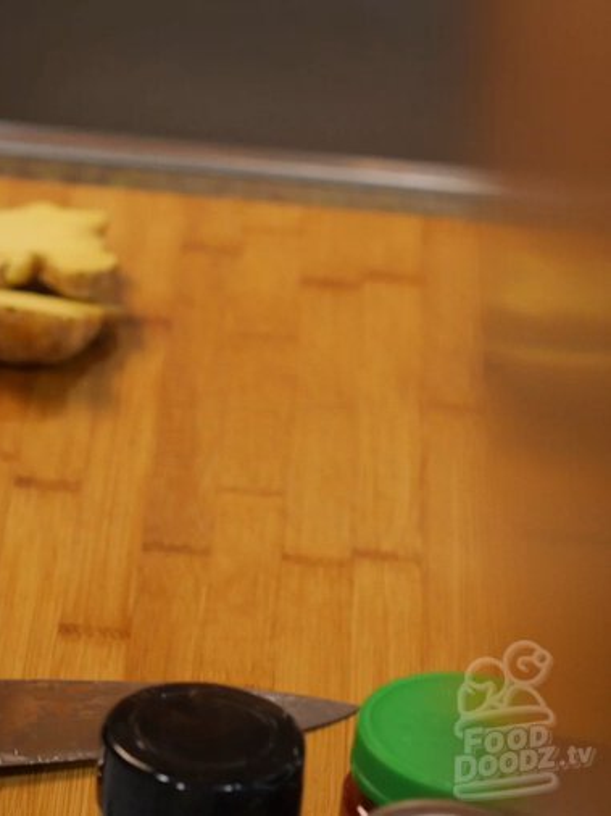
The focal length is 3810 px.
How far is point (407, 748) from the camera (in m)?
0.95
